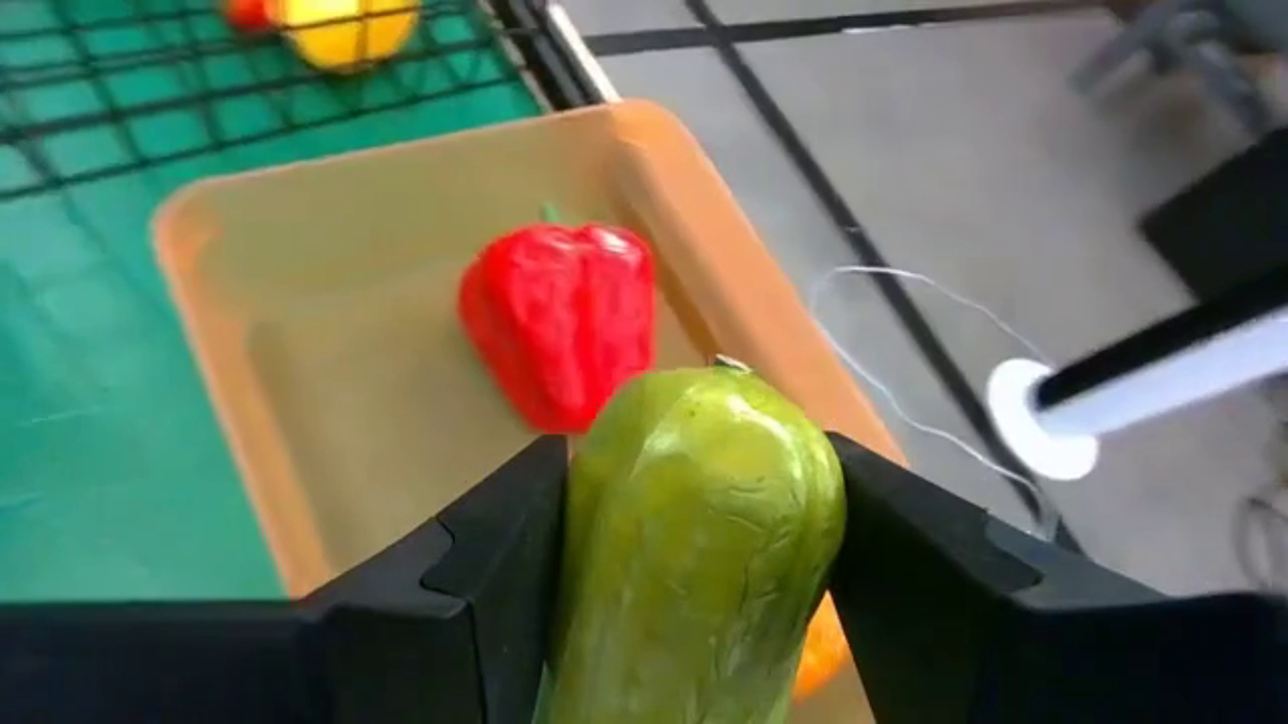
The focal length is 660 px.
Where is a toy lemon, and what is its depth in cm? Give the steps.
Position in the image: (347, 33)
Edges: (288, 36), (407, 36)
Size in pixels = 407 − 288 = 119 px
True size ≈ 5.0 cm
Depth = focal length × true size ÷ size in pixels = 660 × 5.0 ÷ 119 = 27.7 cm
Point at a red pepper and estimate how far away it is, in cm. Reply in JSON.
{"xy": [556, 288], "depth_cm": 21.8}
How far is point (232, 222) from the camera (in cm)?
20.1
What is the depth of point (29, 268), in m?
0.23
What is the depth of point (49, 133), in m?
0.25
